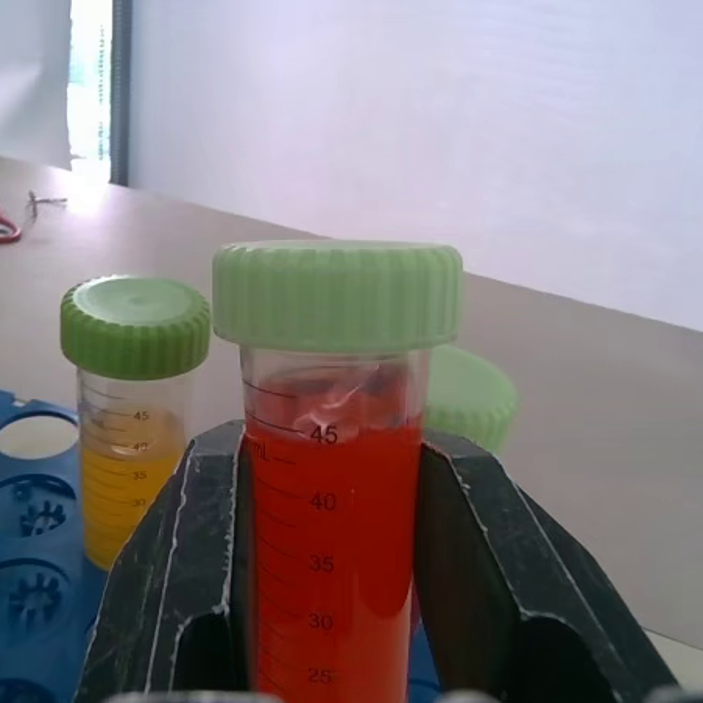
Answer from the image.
In the real world, how long is the green cap at <317, 296>? No need to be exact. 3 cm, roughly.
Work out how far the green cap at <317, 296> is from the camera's viewpoint. No need to be exact. The green cap at <317, 296> sits about 7 cm away.
Check whether the width of the green cap at <317, 296> is under 3.3 cm. Return a boolean. True
